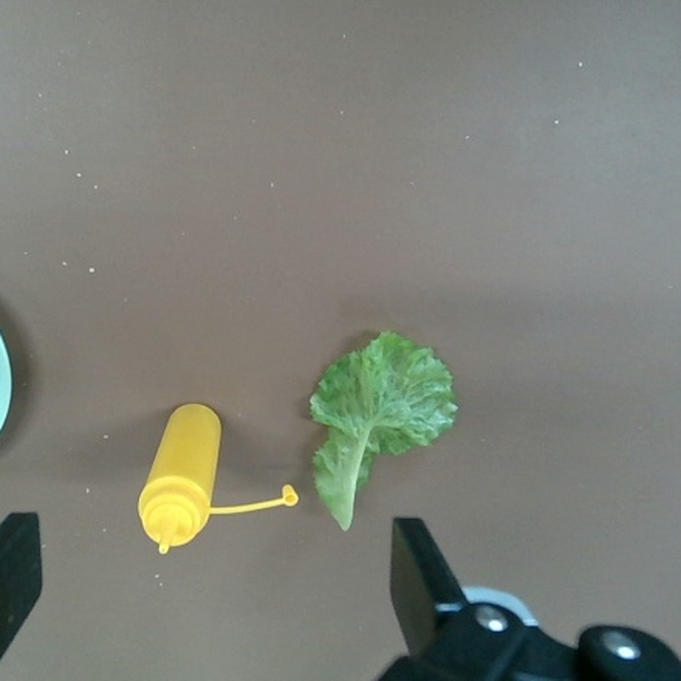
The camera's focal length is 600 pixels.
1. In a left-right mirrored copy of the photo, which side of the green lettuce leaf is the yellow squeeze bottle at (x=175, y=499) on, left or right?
right
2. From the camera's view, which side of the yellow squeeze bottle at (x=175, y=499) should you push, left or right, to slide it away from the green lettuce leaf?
right
